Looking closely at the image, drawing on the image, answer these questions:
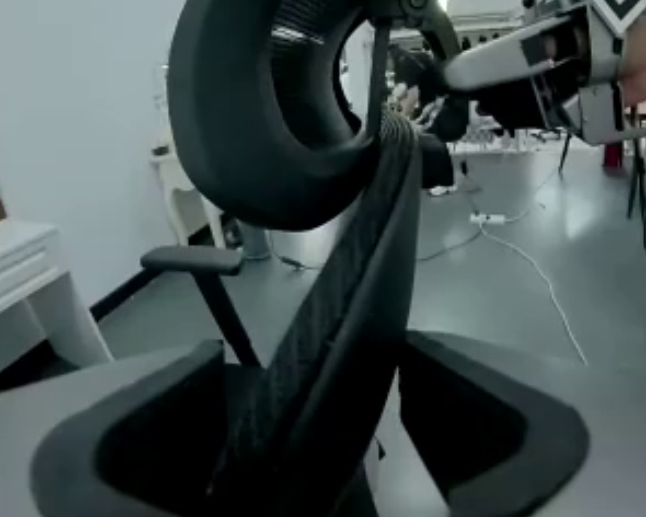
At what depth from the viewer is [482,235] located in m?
2.121

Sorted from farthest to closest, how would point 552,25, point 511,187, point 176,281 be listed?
1. point 511,187
2. point 176,281
3. point 552,25

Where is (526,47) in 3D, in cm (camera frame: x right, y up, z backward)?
(15.5, 14.5, -18.8)

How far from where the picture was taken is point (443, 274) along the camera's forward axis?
1.835m

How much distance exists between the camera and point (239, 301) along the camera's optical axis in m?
1.868

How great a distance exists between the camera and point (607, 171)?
2644 mm

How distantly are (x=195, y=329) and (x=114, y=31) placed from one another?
1.800 meters

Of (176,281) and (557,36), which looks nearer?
(557,36)

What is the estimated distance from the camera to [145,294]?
6.516ft

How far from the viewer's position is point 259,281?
2.041m

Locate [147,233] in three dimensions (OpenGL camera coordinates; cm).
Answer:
(-115.6, 12.5, -203.9)

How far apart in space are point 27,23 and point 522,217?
10.532ft

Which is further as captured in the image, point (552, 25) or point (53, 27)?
point (53, 27)

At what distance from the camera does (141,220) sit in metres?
1.969

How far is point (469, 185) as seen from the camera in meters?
2.947

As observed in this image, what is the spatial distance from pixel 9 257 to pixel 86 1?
1.506 m

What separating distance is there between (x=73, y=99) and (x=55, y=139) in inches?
9.54

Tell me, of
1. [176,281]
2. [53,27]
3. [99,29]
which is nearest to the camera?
[53,27]

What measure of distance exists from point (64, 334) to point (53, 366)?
0.290m

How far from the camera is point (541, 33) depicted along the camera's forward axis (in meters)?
0.181

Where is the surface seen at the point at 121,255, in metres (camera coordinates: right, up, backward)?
(-1.216, -0.031, -1.843)

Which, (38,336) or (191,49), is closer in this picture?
(191,49)

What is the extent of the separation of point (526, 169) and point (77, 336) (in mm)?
3850
